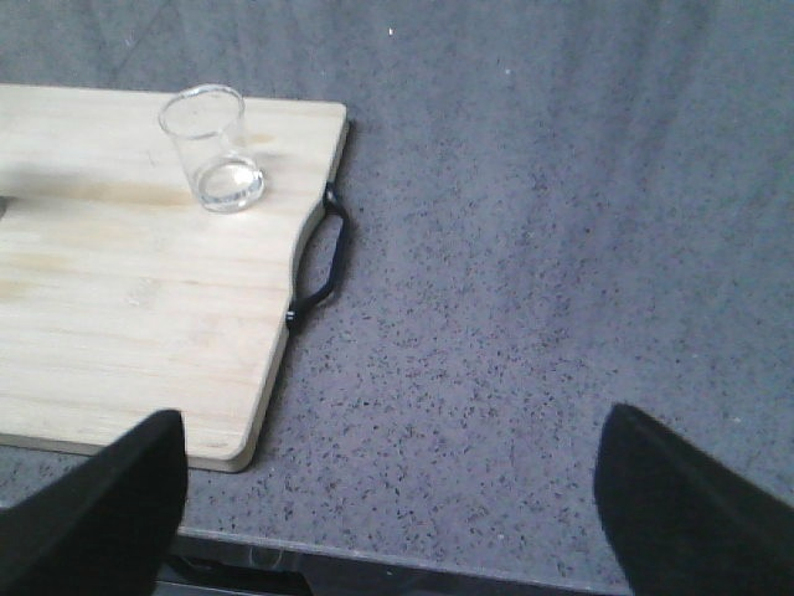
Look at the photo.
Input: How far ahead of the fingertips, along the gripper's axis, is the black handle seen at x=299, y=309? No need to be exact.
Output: I'd say 22cm.
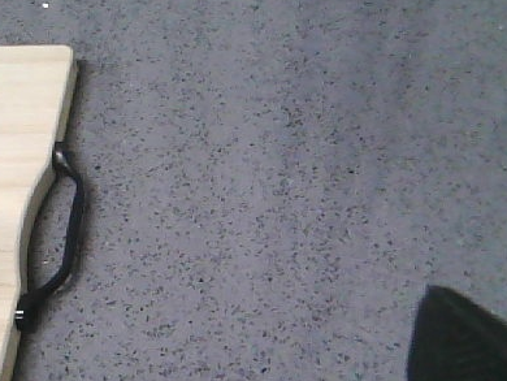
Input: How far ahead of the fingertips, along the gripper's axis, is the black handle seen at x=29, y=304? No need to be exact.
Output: I'd say 17cm.
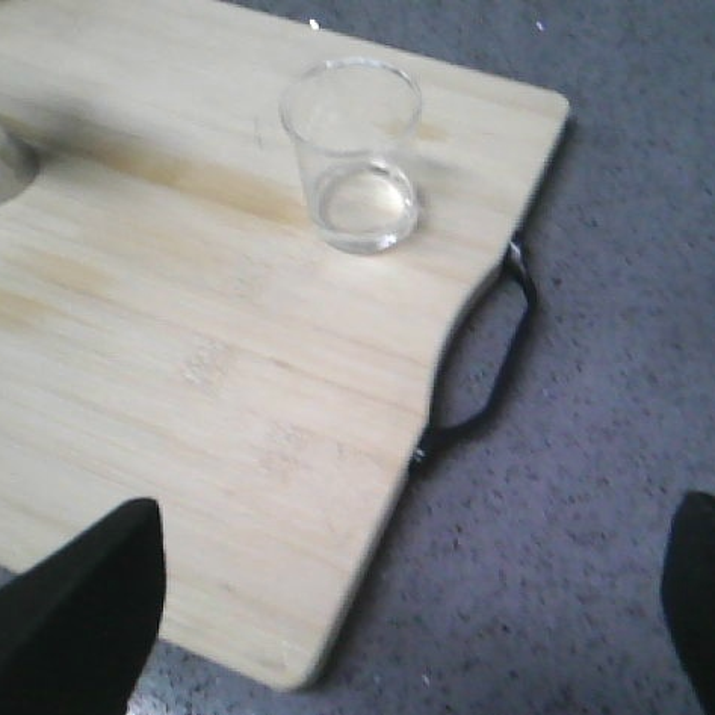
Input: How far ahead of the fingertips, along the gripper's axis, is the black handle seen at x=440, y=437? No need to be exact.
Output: I'd say 14cm.
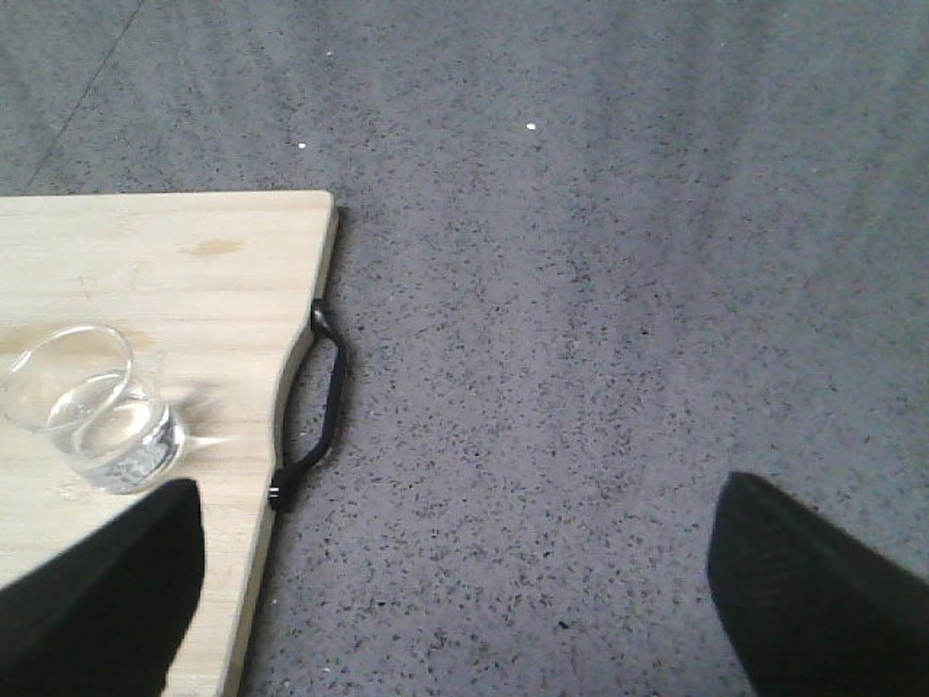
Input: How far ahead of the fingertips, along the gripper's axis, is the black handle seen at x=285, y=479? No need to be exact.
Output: I'd say 17cm.
